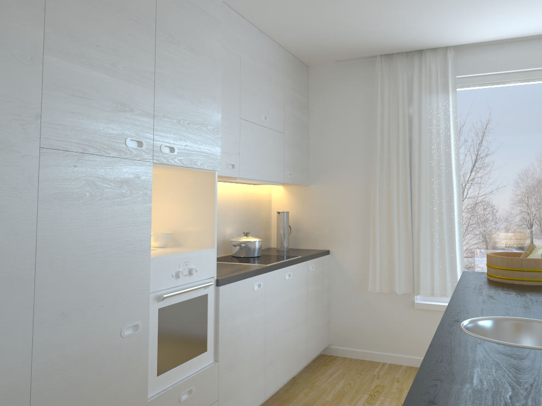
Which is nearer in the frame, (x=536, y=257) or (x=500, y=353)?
(x=500, y=353)

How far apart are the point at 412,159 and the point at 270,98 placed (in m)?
1.34

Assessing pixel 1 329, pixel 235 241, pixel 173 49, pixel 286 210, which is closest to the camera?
pixel 1 329

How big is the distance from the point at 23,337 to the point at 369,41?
3.32m

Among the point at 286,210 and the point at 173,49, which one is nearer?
the point at 173,49

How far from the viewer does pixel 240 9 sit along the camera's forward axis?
3.24 m

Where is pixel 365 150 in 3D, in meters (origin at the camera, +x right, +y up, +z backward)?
(0.86, 0.48, -4.39)

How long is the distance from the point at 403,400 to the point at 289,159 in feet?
6.67

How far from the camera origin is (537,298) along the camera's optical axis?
220cm

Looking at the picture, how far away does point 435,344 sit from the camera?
57.4 inches

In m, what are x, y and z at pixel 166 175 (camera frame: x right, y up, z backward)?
(-0.61, 0.16, -2.84)

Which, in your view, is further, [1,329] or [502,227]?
[502,227]

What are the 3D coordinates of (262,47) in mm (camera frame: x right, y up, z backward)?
(-65, 1205, -3674)

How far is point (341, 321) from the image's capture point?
4478mm

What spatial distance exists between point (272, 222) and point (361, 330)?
4.22ft

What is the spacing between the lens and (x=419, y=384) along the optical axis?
113 centimetres

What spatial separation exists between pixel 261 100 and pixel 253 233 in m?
1.29

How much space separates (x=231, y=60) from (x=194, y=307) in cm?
166

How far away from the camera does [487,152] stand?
4061 mm

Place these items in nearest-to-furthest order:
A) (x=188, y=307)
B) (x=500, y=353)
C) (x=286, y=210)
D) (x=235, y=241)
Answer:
(x=500, y=353) → (x=188, y=307) → (x=235, y=241) → (x=286, y=210)

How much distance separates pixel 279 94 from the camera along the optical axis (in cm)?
397

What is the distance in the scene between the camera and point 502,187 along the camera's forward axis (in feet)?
13.2

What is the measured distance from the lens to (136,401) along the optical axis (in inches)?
82.2
